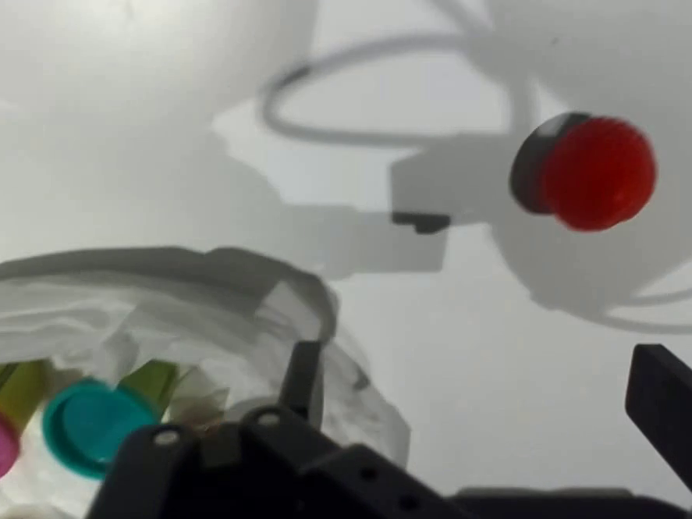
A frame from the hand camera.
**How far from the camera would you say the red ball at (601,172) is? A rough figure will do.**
22 centimeters.

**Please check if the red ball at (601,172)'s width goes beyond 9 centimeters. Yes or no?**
No.

